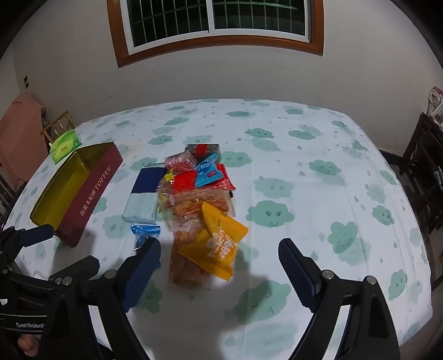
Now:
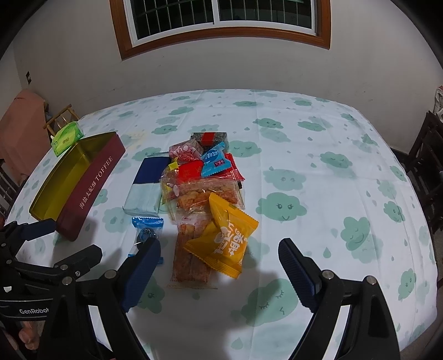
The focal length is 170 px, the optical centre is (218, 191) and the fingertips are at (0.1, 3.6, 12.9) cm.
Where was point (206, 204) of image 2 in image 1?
[200, 212]
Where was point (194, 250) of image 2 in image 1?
[189, 254]
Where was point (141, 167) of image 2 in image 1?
[139, 177]
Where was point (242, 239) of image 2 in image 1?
[232, 244]
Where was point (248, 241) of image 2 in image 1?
[238, 246]
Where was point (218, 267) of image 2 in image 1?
[211, 270]
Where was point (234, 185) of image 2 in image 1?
[225, 194]
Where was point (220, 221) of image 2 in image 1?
[212, 228]
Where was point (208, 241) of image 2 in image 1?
[201, 246]
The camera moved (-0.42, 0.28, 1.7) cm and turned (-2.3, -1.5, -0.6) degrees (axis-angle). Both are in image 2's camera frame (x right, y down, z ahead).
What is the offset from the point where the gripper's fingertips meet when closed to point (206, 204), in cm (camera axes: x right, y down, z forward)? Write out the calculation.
Match in image 1: (200, 212)
Lens distortion: small
Corrected for the turn = (200, 212) rotated by (2.3, 1.5, 0.6) degrees = (204, 205)
Shift in x = 204 − 206 = -2 px, too small to triangulate
Depth ≈ 20.1 cm
Right of the camera = (x − centre x) × depth / focal length = (206 − 218) × 20.1 / 170 = -1.4 cm
Down from the camera = (y − centre y) × depth / focal length = (204 − 191) × 20.1 / 170 = 1.5 cm
Offset = (right, down, depth) − fingertips = (-1.4, 1.5, 20.1) − (0.1, 3.6, 12.9) = (-1.5, -2.1, 7.2) cm
Between the fingers? no
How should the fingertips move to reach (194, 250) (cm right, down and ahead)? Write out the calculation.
Match in image 1: (189, 254)
Lens distortion: small
Corrected for the turn = (189, 254) rotated by (2.3, 1.5, 0.6) degrees = (193, 246)
Shift in y = 246 − 250 = -4 px, too small to triangulate
Depth ≈ 15.5 cm
Right of the camera ≈ -2.3 cm
Down from the camera ≈ 5.6 cm
Offset = (right, down, depth) − fingertips = (-2.3, 5.6, 15.5) − (0.1, 3.6, 12.9) = (-2.4, 2.0, 2.6) cm
Between the fingers? no
